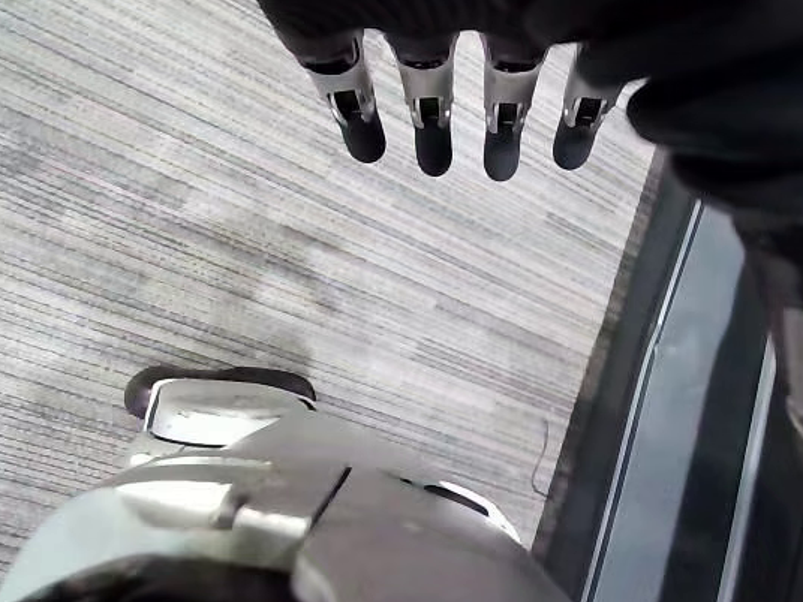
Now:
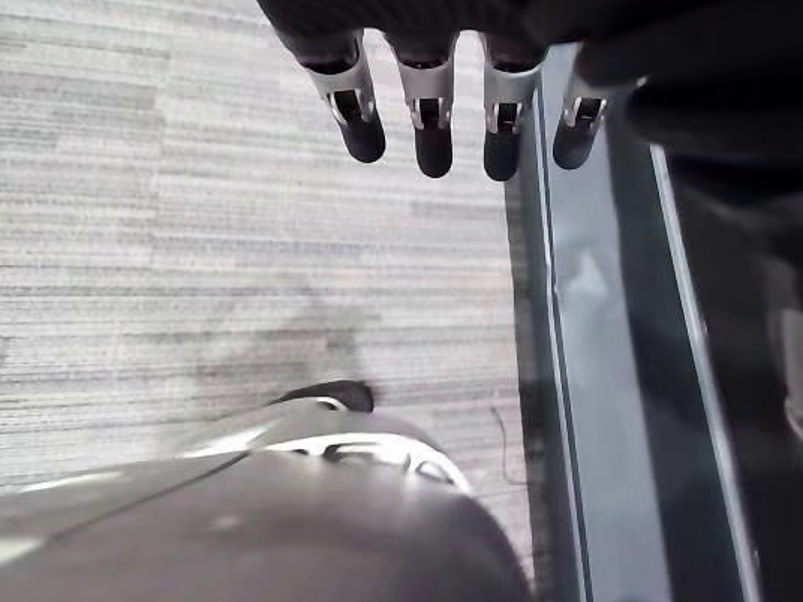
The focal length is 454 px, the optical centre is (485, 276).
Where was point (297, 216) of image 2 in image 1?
[453, 185]
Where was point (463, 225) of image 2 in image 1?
[582, 250]
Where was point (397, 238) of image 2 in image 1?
[525, 239]
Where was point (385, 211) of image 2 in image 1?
[525, 211]
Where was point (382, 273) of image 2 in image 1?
[502, 264]
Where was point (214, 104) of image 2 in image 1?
hidden
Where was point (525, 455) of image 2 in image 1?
[554, 472]
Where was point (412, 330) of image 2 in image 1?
[507, 324]
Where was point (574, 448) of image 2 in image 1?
[620, 489]
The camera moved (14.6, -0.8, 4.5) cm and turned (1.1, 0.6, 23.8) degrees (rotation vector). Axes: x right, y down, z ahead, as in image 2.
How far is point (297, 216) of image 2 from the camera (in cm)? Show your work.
Match in image 1: (453, 185)
Lens distortion: small
Corrected for the turn = (453, 185) rotated by (-1.1, -0.6, -23.8) degrees = (416, 215)
Shift in x = 416 - 297 = 119 px
Pixels from centre = 416 - 485 = -69 px
Depth = (focal length * move right - pixels from centre * move ahead) / shift = (454 * 14.6 - (-69) * 4.5) / 119 = (6628.4 - (-310.5)) / 119 = 6938.9 / 119 = 58.3 cm
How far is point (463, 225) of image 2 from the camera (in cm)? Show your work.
Match in image 1: (582, 250)
Lens distortion: small
Corrected for the turn = (582, 250) rotated by (-1.1, -0.6, -23.8) degrees = (560, 223)
Shift in x = 560 - 463 = 97 px
Pixels from centre = 560 - 485 = 75 px
Depth = (focal length * move right - pixels from centre * move ahead) / shift = (454 * 14.6 - 75 * 4.5) / 97 = (6628.4 - 337.5) / 97 = 6290.9 / 97 = 64.9 cm
